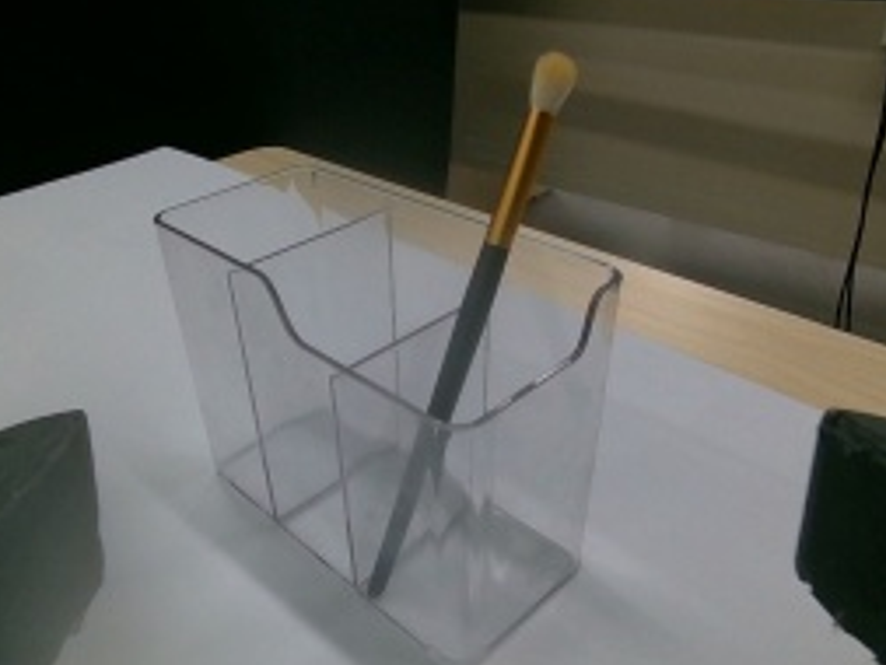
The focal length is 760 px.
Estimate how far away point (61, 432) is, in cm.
7.7
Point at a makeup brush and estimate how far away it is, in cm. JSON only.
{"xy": [555, 75], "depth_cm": 18.5}
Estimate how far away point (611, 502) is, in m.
0.256
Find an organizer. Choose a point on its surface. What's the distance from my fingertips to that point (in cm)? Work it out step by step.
Where the fingertips would meet: pixel (440, 434), depth ≈ 11.2 cm
Organizer: pixel (316, 260), depth ≈ 22.3 cm
Forward = object depth - fingertip depth = 22.3 - 11.2 = 11.1 cm
Right of the fingertips ≈ -2.7 cm
Down from the fingertips ≈ -4.4 cm
Total distance = √(forward² + right² + down²) = √(11.1² + (-2.7)² + (-4.4)²) = 12.2 cm
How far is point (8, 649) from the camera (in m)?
0.066
